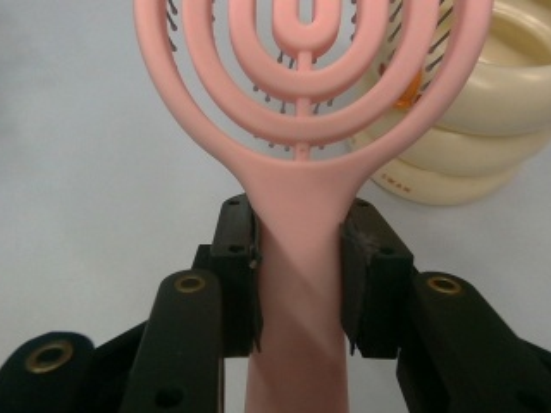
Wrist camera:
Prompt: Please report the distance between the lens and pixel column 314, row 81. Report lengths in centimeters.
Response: 6.9 centimeters.

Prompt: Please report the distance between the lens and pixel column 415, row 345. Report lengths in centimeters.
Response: 6.8 centimeters.

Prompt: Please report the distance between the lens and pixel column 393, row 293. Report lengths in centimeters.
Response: 7.1 centimeters.

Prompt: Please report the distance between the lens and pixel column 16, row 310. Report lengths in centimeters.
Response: 20.2 centimeters.

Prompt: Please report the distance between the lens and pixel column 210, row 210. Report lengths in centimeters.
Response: 22.8 centimeters.

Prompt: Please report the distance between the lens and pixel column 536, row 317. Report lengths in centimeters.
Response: 19.8 centimeters.

